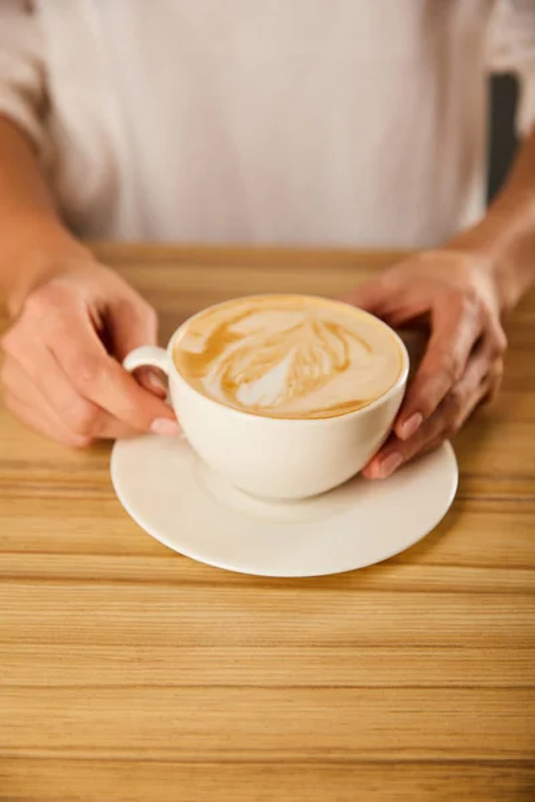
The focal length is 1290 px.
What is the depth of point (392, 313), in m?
0.690
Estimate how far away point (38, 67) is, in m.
0.856
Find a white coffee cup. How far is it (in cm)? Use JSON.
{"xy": [277, 439], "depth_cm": 54.6}
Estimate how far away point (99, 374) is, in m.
0.604
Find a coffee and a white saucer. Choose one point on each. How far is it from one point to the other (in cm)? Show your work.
Coffee: pixel (288, 357), depth ≈ 59.9 cm
White saucer: pixel (282, 524), depth ≈ 57.5 cm
Gap across the image ≈ 7.6 cm
Depth gap = 59.9 − 57.5 = 2.4 cm
Distance = √(gap across the image² + depth gap²) = √(7.6² + 2.4²) = 8.0 cm
